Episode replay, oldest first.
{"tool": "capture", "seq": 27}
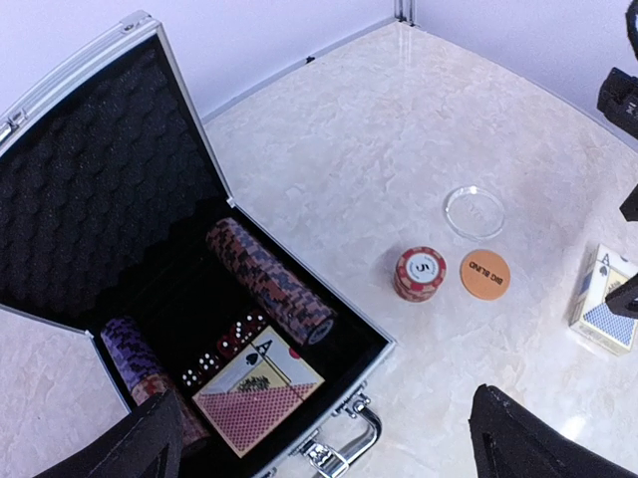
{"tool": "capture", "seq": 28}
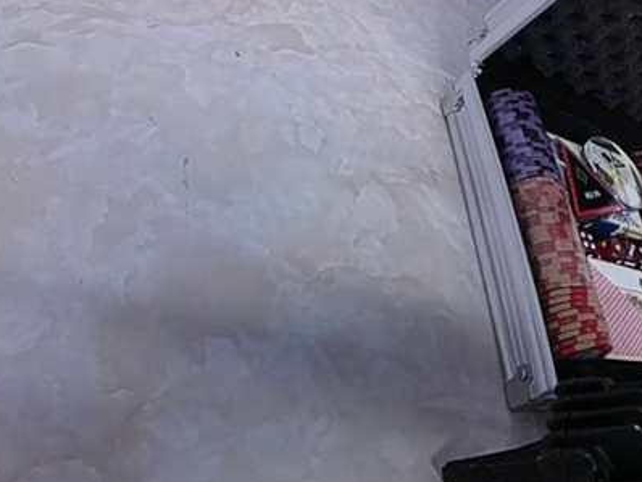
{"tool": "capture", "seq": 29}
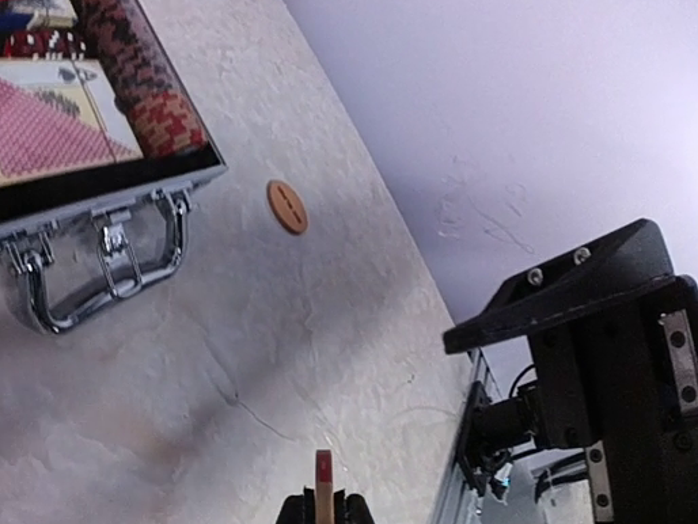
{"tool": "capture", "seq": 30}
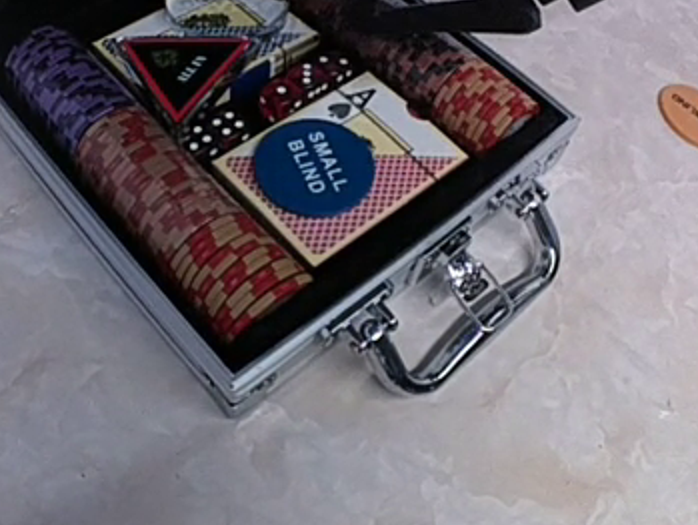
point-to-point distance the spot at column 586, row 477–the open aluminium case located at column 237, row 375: 14.2 centimeters
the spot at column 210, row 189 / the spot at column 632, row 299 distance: 19.2 centimeters
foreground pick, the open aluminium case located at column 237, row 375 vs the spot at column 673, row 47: The open aluminium case located at column 237, row 375
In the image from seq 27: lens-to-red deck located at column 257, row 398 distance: 24.8 centimeters
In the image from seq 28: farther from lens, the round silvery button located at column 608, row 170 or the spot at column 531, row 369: The round silvery button located at column 608, row 170
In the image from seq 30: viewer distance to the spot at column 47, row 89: 27.4 centimeters
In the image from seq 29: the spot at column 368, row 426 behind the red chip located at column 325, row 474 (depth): 27.1 centimeters
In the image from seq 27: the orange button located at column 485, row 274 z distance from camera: 29.5 centimeters
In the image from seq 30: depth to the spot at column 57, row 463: 23.3 centimeters
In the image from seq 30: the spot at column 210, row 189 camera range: 25.4 centimeters
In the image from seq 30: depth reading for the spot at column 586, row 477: 25.9 centimeters
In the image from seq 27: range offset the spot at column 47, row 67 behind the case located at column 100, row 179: 8.6 centimeters
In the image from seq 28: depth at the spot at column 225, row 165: 26.3 centimeters
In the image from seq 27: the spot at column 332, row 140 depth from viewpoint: 41.2 centimeters
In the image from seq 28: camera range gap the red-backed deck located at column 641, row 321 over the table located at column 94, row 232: 8.0 centimeters
